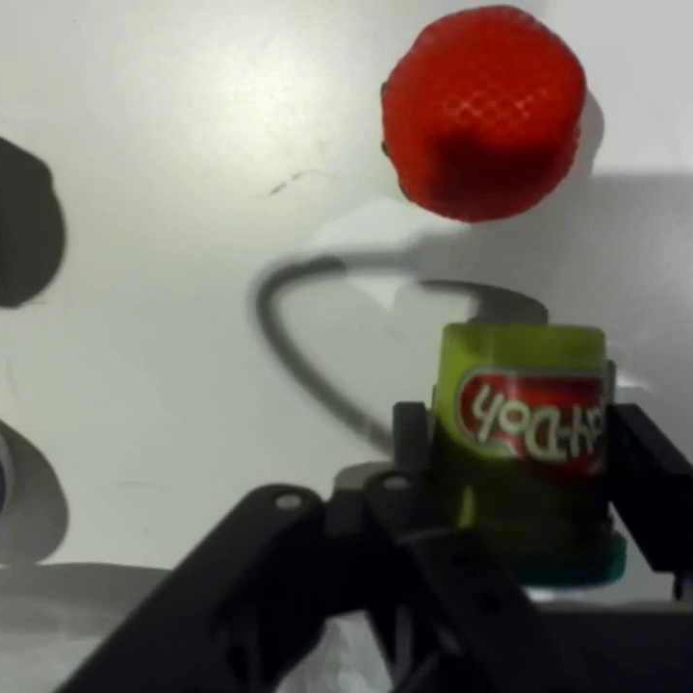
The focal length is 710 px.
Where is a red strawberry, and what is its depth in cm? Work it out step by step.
Location: (487, 88)
Opposite edges: (383, 119), (582, 108)
Size in the image = √((582 - 383)² + (119 - 108)²) = 199 px
Real size ≈ 4.0 cm
Depth = focal length × real size / size in the image = 710 × 4.0 / 199 = 14.3 cm
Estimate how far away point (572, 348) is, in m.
0.147
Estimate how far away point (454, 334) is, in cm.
15.4
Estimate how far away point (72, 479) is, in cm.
21.7
